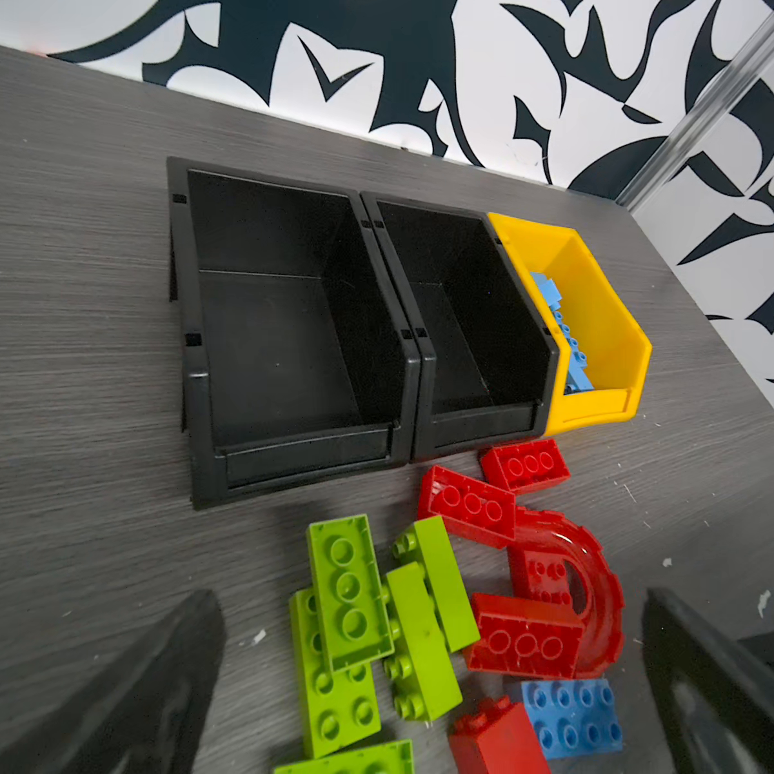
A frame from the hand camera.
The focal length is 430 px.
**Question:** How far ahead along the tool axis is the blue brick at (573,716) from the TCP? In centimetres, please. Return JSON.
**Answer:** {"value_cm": 7.4}

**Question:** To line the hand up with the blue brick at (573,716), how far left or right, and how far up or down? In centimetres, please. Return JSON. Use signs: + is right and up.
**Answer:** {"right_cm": 8.4, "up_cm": -18.5}

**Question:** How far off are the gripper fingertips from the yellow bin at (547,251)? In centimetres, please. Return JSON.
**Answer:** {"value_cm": 40.6}

